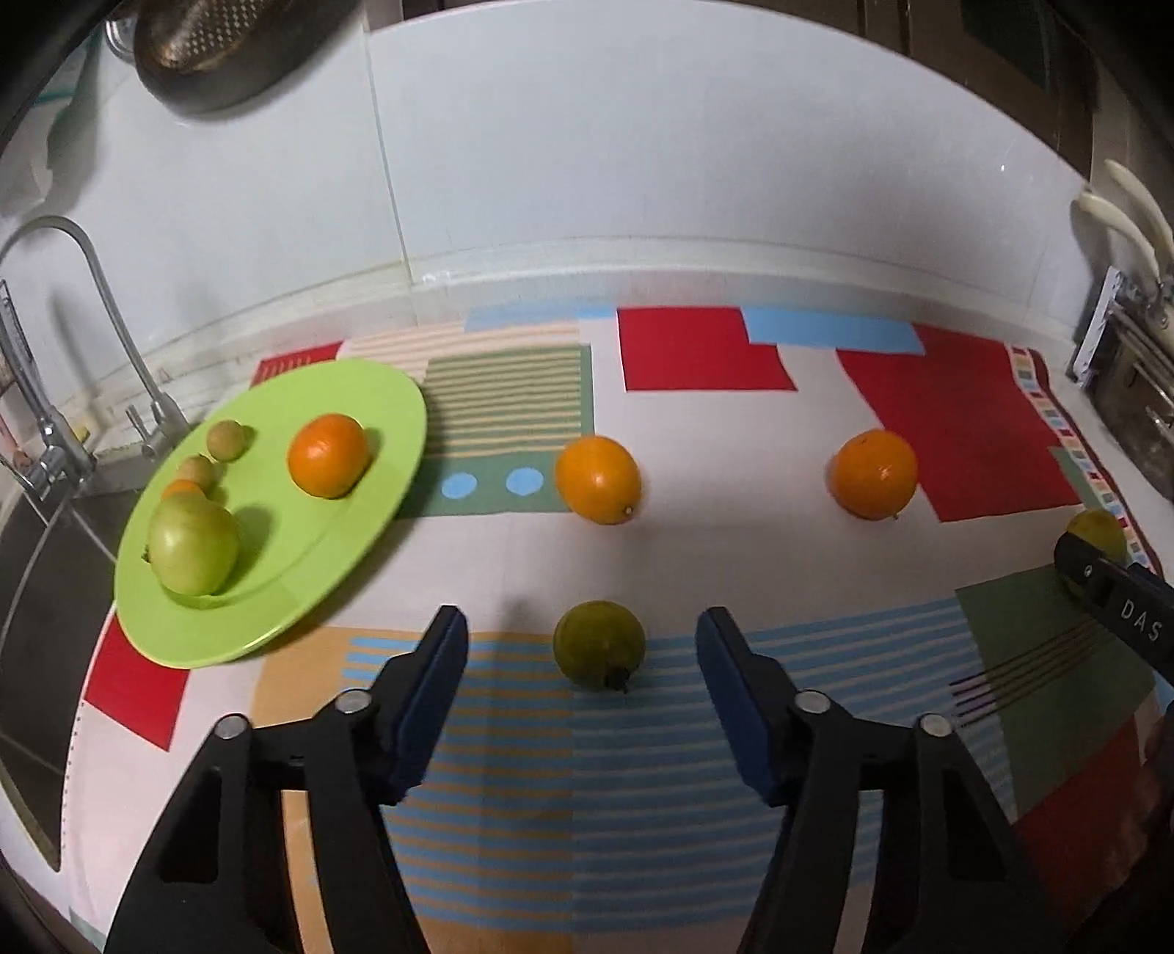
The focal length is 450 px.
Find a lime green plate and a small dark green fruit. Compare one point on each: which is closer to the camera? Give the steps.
Lime green plate: at (353, 558), depth ≈ 15.7 cm
Small dark green fruit: at (599, 644), depth ≈ 12.7 cm
Comparison: 12.7 < 15.7
Answer: small dark green fruit
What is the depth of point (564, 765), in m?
0.122
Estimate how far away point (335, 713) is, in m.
0.068
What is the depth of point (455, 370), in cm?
26.9
